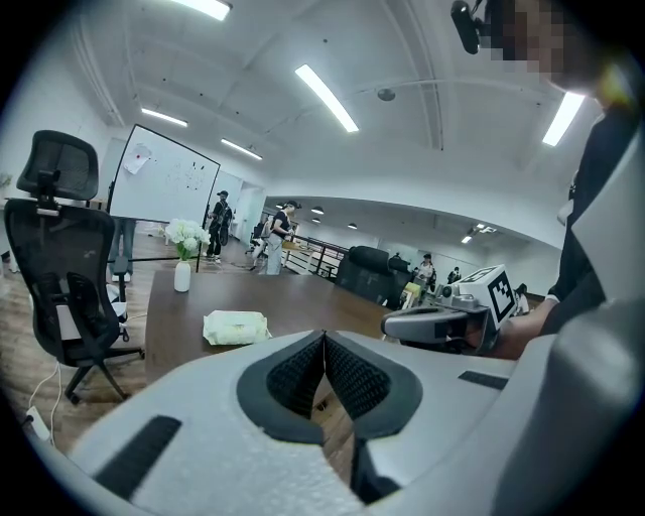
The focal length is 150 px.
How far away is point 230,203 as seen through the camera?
15.430 feet

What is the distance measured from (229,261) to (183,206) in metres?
2.291

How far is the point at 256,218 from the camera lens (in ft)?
16.499

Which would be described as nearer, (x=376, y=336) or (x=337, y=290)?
(x=376, y=336)

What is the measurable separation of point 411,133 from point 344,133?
154.1cm

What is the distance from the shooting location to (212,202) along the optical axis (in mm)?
4168

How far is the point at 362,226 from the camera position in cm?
452.8

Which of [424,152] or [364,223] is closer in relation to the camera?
[424,152]

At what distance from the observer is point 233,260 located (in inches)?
145.70

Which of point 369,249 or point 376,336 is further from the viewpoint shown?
point 369,249

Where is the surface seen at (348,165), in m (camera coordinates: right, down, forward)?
(0.616, -2.094, 3.283)

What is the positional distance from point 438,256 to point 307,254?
359.8cm

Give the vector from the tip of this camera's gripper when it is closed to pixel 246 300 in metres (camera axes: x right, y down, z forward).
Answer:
(-0.339, 0.152, 0.501)

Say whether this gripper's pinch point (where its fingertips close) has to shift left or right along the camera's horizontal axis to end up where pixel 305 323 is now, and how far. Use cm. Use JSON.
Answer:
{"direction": "left", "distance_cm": 7.5}

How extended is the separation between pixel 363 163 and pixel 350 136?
2.734 feet

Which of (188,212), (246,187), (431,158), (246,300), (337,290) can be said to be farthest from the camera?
(246,187)

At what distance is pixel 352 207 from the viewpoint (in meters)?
4.666

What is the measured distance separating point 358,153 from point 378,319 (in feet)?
11.825

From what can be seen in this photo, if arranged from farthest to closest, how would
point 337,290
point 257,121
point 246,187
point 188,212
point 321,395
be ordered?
point 246,187
point 257,121
point 188,212
point 337,290
point 321,395

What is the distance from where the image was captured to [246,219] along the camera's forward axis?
524.5 cm

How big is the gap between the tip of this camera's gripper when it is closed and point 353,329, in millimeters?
618

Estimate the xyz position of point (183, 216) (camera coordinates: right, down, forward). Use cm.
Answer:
(-174.3, -47.8, 150.0)

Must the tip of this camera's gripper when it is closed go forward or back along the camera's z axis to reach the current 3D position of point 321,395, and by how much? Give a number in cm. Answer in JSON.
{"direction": "forward", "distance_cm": 17.3}

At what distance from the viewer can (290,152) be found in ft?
14.899

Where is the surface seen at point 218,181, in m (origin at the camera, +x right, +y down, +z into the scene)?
(-3.430, -2.387, 4.179)

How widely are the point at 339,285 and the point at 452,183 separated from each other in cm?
274.2

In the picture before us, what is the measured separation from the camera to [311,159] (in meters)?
3.998
